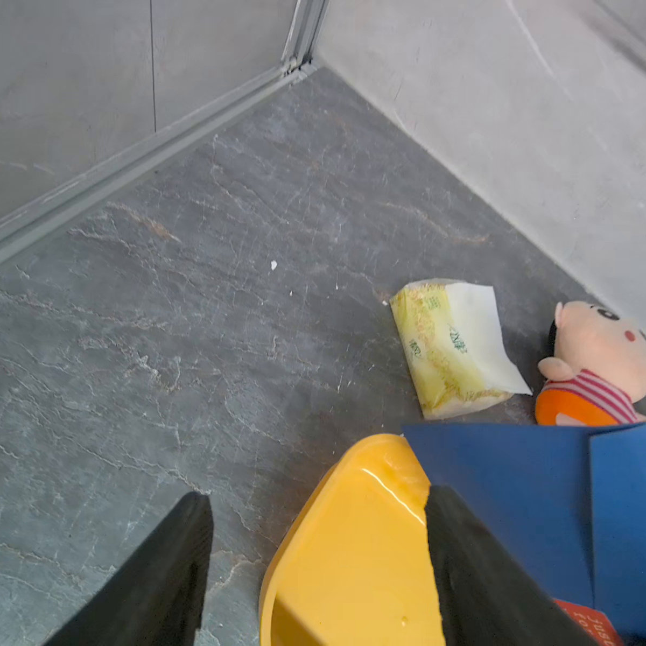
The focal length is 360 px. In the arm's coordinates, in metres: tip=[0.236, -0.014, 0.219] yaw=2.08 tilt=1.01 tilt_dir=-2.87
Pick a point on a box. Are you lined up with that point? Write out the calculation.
Box: pixel (352, 558)
Where the gripper would land, going straight down: (217, 516)
Gap right in the picture ≈ 0.108 m
Gap up in the picture ≈ -0.028 m
Picture right, in the arm's axes = (cos(yaw), sin(yaw)) = (cos(2.08), sin(2.08)) = (-0.487, 0.873)
Picture up, in the arm's axes = (-sin(yaw), cos(yaw)) = (-0.873, -0.487)
Move = gap right × picture right + gap up × picture up = 0.108 × (-0.487, 0.873) + (-0.028) × (-0.873, -0.487) = (-0.028, 0.108) m
Target = tip + move = (0.236, -0.014) + (-0.028, 0.108) = (0.208, 0.094) m
Length of the move = √((-0.028)² + 0.108²) = 0.112 m
Lined up (within 0.02 m)? 0.112 ≥ 0.02, so no
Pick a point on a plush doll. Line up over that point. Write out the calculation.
Plush doll: pixel (597, 358)
Where the gripper would land, going straight down: (217, 516)
Gap right in the picture ≈ 0.369 m
Gap up in the picture ≈ 0.139 m
Picture right, in the arm's axes = (cos(yaw), sin(yaw)) = (cos(2.08), sin(2.08)) = (-0.487, 0.873)
Picture up, in the arm's axes = (-sin(yaw), cos(yaw)) = (-0.873, -0.487)
Move = gap right × picture right + gap up × picture up = 0.369 × (-0.487, 0.873) + 0.139 × (-0.873, -0.487) = (-0.301, 0.254) m
Target = tip + move = (0.236, -0.014) + (-0.301, 0.254) = (-0.065, 0.240) m
Length of the move = √((-0.301)² + 0.254²) = 0.394 m
Lined up already (within 0.02 m)? 0.394 ≥ 0.02, so no
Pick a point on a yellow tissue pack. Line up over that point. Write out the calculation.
Yellow tissue pack: pixel (453, 350)
Where the gripper would land, going straight down: (217, 516)
Gap right in the picture ≈ 0.199 m
Gap up in the picture ≈ 0.133 m
Picture right, in the arm's axes = (cos(yaw), sin(yaw)) = (cos(2.08), sin(2.08)) = (-0.487, 0.873)
Picture up, in the arm's axes = (-sin(yaw), cos(yaw)) = (-0.873, -0.487)
Move = gap right × picture right + gap up × picture up = 0.199 × (-0.487, 0.873) + 0.133 × (-0.873, -0.487) = (-0.213, 0.109) m
Target = tip + move = (0.236, -0.014) + (-0.213, 0.109) = (0.023, 0.095) m
Length of the move = √((-0.213)² + 0.109²) = 0.239 m
Lined up already (within 0.02 m)? 0.239 ≥ 0.02, so no
